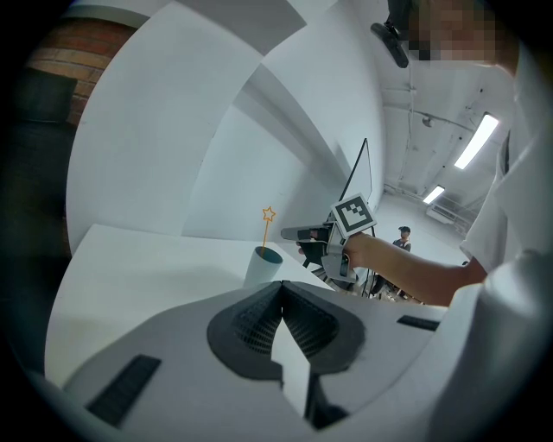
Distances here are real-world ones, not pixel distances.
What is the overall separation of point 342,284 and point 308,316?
9.059 ft

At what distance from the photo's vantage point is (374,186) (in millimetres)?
2421

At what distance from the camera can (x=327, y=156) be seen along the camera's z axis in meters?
0.91

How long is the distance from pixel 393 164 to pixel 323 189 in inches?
121.44

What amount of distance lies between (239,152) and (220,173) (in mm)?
135

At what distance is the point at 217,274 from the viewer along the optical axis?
32.3cm

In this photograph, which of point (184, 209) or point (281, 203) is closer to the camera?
point (184, 209)

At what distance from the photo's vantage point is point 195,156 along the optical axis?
0.33m

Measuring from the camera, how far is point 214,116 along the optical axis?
0.31 metres

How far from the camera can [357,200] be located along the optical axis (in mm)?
210

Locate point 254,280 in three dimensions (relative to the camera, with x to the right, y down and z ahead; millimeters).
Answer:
(-56, 149, 300)

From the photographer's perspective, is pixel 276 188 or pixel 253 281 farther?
pixel 276 188

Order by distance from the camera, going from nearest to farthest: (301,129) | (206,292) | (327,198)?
(206,292), (301,129), (327,198)

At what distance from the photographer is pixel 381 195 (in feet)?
12.40

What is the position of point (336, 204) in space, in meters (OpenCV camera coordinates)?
(0.107, -0.030, 0.222)

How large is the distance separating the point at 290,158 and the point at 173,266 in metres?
0.81

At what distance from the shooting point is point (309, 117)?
0.56m

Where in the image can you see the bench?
[130, 268]

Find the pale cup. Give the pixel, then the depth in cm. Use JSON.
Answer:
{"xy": [263, 266], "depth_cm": 28.6}

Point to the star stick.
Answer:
(266, 230)
